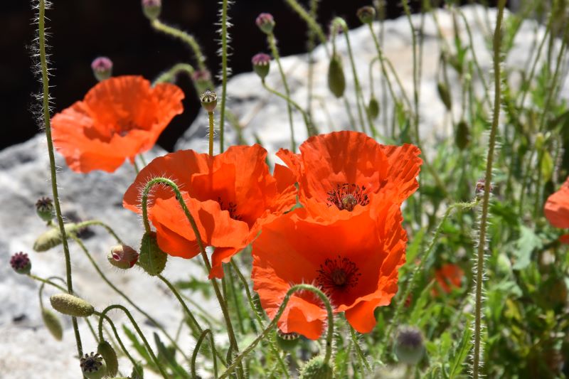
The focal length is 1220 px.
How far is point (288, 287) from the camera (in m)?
0.474
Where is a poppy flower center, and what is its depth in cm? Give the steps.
Pixel: (338, 274)
Opposite edges: (316, 279), (360, 272)
Span in the image = sqrt((360 - 316)^2 + (279 - 272)^2) = 45 px
Actual span ≈ 1.8 cm
Depth = focal length * actual span / span in the image = 1220 * 1.8 / 45 = 48.8 cm
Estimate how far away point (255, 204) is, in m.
0.505
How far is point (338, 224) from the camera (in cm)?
47.9
